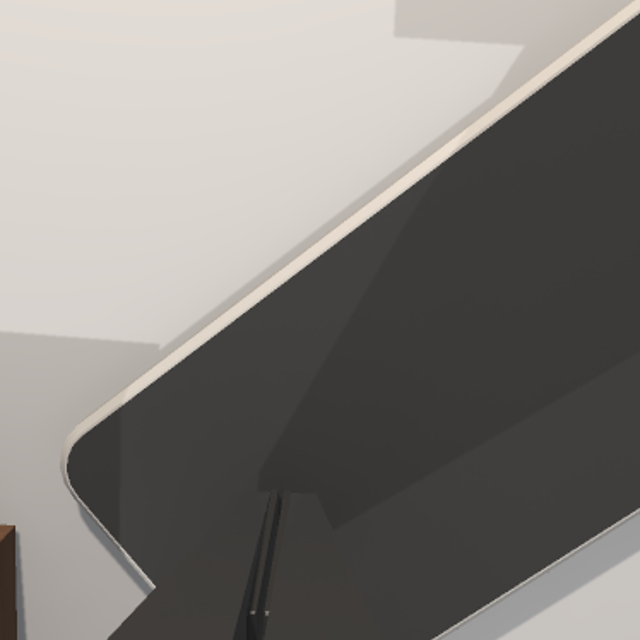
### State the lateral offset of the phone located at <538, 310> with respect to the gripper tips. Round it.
Right 5 cm.

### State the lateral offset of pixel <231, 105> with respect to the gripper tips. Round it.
Left 1 cm.

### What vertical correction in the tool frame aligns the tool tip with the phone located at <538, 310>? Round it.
Up 4 cm.

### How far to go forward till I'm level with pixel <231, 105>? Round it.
1 cm.

